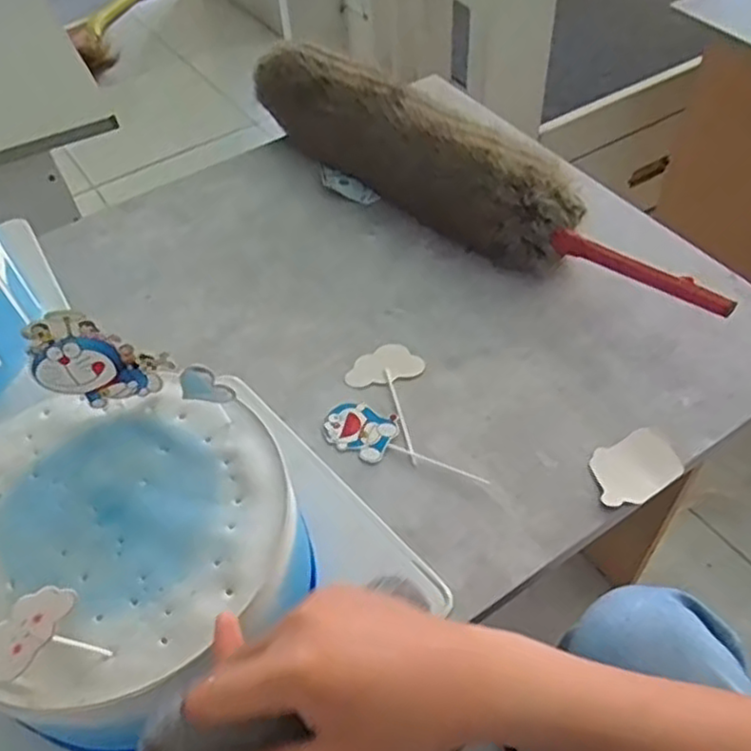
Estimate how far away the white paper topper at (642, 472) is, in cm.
50.2
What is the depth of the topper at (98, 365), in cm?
38.6
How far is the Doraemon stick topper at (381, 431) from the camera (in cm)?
51.5
